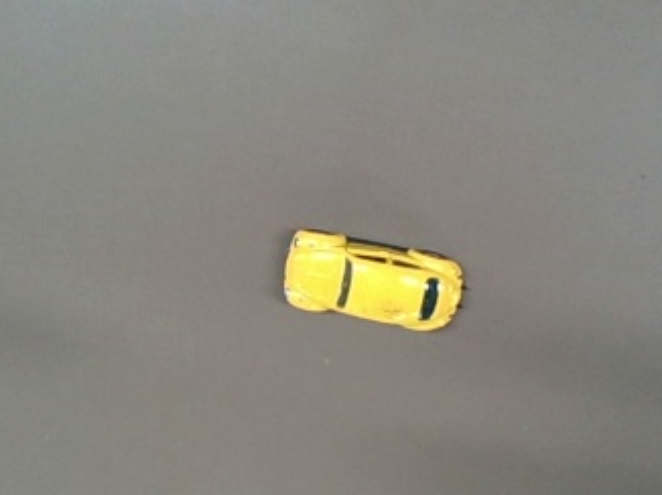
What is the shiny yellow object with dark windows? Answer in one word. Car
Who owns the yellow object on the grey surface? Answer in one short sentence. I can't tell who owns it from the photo.
What depth does the camera see the surface at x=537, y=420 at? (in inches) 19.4 inches
What's the range from the camera to the yellow beetle car at x=372, y=278? (in inches) 17.7 inches
Report the depth value at the surface at x=29, y=226. (in inches) 19.6 inches
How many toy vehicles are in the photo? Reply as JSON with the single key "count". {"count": 1}
